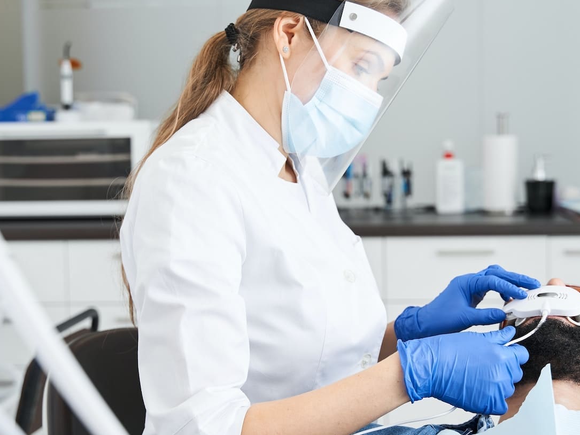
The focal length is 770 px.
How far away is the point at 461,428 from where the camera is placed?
1.24 meters

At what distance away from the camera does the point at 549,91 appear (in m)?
3.09

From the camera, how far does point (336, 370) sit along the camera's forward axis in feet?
4.13

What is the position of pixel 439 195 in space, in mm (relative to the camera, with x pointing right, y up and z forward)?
(567, 84, 2924)

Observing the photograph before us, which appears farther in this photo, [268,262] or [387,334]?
[387,334]

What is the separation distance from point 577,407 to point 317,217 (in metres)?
0.53

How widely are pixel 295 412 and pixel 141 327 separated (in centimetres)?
24

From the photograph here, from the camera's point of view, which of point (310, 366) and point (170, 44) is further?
point (170, 44)

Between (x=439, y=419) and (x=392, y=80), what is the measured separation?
1.40m

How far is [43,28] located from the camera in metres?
3.27

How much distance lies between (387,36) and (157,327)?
577mm

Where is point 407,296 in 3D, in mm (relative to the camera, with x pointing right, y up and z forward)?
(398, -269, 2601)

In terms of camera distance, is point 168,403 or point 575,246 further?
point 575,246

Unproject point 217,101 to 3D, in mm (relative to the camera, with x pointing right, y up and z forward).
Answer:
(-123, 197, 1311)

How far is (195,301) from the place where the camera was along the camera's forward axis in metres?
1.01

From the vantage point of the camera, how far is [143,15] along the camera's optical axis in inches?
128

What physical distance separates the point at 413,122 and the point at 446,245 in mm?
753

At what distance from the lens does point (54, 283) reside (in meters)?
2.73

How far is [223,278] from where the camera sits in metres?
1.04

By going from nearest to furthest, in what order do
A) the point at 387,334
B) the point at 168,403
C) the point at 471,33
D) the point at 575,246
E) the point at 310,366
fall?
1. the point at 168,403
2. the point at 310,366
3. the point at 387,334
4. the point at 575,246
5. the point at 471,33

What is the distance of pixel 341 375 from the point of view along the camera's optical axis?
1280 millimetres

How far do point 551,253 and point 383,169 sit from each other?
30.5 inches

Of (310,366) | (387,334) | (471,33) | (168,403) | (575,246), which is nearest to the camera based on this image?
(168,403)
